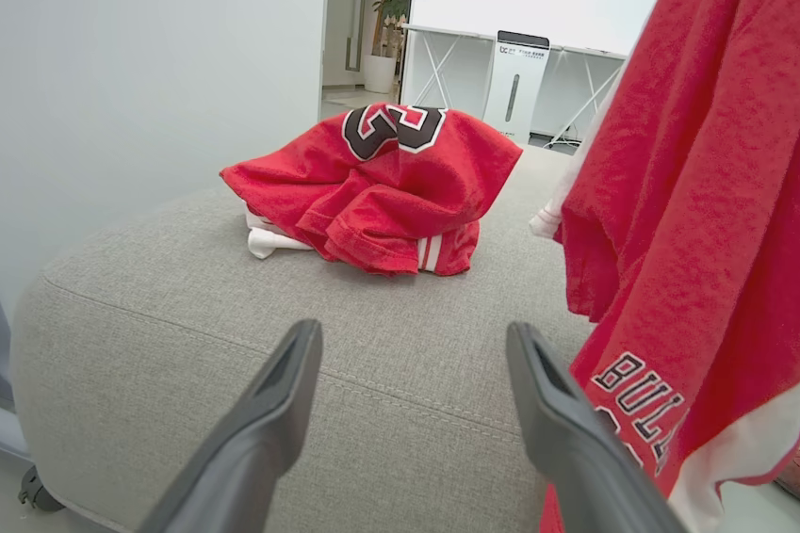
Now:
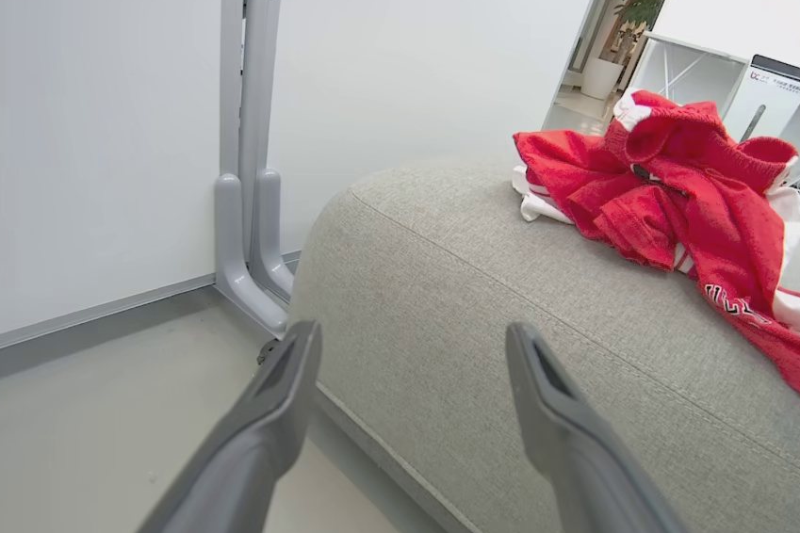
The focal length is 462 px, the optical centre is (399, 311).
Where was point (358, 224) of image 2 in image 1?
[56, 315]
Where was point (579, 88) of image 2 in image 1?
[362, 86]
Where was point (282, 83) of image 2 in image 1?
out of view
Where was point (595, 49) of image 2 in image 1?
[365, 47]
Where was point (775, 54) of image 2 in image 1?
[516, 28]
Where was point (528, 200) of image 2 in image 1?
[254, 235]
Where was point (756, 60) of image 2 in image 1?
[501, 36]
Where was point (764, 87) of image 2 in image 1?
[513, 58]
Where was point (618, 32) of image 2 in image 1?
[383, 27]
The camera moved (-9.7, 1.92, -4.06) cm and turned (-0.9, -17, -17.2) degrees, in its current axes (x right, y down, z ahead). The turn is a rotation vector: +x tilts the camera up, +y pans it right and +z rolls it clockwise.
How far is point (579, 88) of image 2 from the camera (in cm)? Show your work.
In image 1: (362, 86)
Lens distortion: small
With the camera's turn undone = (362, 86) rotated by (0.9, 17, 17.2) degrees = (573, 87)
Disparity in x = 573 - 579 = -6 px, too small to triangulate
Depth by eye ~ 447.3 cm
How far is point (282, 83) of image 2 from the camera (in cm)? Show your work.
In image 1: out of view, so can't triangulate
Depth by eye ~ 61.4 cm
